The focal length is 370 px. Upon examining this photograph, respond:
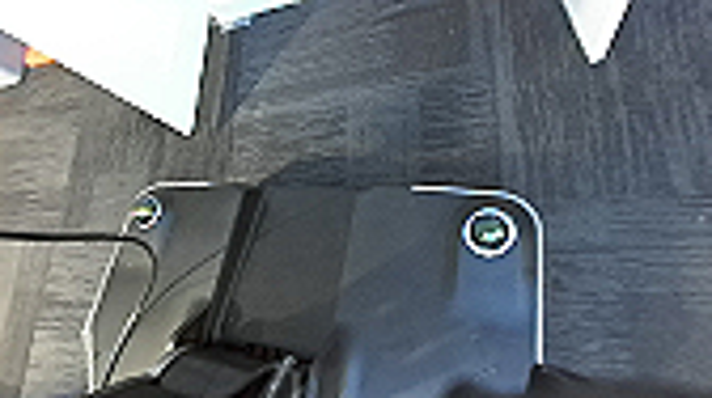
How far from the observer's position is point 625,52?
0.751m

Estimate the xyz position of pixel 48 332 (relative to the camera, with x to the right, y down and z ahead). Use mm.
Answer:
(-835, 366, 1030)

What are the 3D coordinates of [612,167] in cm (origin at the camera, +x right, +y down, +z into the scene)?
(51.2, -6.8, 70.6)

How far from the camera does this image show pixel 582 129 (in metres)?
0.740

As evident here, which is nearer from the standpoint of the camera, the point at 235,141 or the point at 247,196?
the point at 247,196

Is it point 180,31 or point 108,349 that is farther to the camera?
point 180,31

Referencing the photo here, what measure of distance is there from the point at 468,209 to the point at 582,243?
1.161ft

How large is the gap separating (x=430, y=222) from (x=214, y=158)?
0.729 meters

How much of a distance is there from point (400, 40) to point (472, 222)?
0.632 metres

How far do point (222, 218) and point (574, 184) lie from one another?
662 millimetres

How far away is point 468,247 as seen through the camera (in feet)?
1.528

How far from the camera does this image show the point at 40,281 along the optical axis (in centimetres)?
110.2

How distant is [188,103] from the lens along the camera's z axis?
3.024ft

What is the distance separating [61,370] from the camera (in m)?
0.976

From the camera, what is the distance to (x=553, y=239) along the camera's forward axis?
27.66 inches

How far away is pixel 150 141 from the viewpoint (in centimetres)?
112.3

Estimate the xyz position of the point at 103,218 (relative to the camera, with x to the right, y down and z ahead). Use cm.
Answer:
(-72.4, 4.7, 110.2)

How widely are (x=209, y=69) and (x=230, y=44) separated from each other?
100 millimetres

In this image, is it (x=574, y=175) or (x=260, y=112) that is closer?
(x=574, y=175)

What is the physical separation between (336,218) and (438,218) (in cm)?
16.8

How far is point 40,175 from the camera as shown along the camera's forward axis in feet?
4.103
